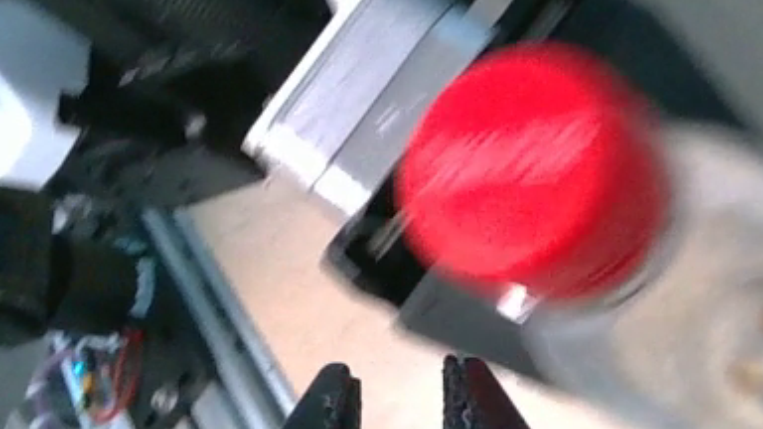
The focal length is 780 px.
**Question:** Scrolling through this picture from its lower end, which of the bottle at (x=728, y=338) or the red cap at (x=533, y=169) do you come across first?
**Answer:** the bottle

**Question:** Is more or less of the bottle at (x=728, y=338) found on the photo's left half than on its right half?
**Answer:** less

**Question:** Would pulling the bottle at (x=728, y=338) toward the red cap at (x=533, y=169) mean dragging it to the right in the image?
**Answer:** no

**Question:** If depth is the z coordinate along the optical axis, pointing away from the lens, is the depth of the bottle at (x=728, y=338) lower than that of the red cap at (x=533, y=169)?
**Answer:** no

